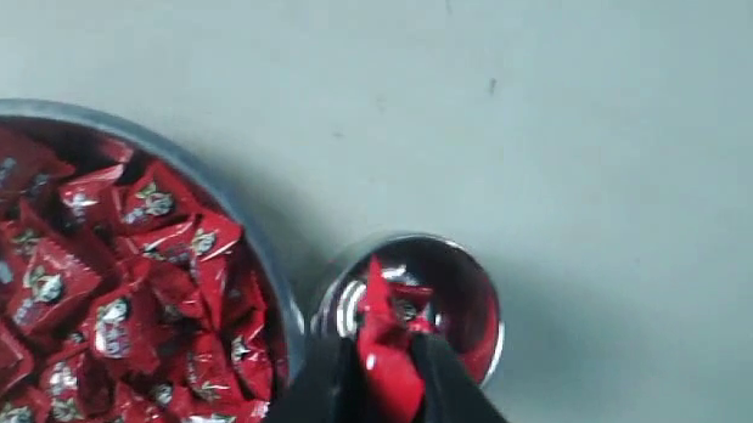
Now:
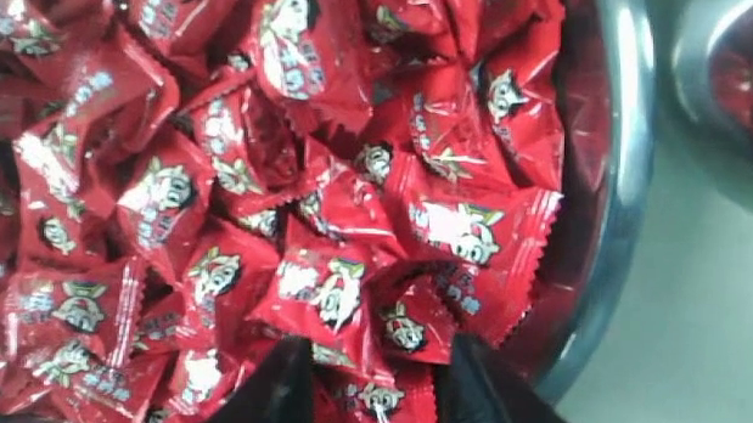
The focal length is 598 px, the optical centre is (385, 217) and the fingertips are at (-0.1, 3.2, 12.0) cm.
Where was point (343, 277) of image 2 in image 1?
out of view
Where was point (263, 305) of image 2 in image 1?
out of view
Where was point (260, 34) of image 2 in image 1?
[95, 323]
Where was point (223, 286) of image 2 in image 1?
out of view
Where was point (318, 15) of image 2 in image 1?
[131, 312]
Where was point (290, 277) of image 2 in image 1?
out of view
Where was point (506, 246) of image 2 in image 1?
out of view
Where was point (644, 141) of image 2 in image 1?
[304, 368]
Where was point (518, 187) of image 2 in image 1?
[246, 400]
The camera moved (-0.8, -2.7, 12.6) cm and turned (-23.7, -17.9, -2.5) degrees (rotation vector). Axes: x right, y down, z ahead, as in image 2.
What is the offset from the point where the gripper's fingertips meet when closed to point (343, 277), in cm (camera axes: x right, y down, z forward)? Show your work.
Match in image 1: out of view, so can't triangulate
Depth ≈ 14.3 cm
Right of the camera = (x − centre x) × depth ÷ focal length = (343 − 385) × 14.3 ÷ 598 = -1.0 cm
Down from the camera = (y − centre y) × depth ÷ focal length = (277 − 217) × 14.3 ÷ 598 = 1.4 cm
Offset = (right, down, depth) − fingertips = (-1.0, 1.4, 14.3) − (-0.1, 3.2, 12.0) = (-0.9, -1.8, 2.3) cm
If I closed now, would that point be between the fingertips? no
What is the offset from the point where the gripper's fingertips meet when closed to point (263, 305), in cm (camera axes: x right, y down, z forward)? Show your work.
Match in image 1: out of view, so can't triangulate
Depth ≈ 15.6 cm
Right of the camera = (x − centre x) × depth ÷ focal length = (263 − 385) × 15.6 ÷ 598 = -3.2 cm
Down from the camera = (y − centre y) × depth ÷ focal length = (305 − 217) × 15.6 ÷ 598 = 2.3 cm
Offset = (right, down, depth) − fingertips = (-3.2, 2.3, 15.6) − (-0.1, 3.2, 12.0) = (-3.1, -0.9, 3.6) cm
If I closed now, would that point be between the fingertips? no
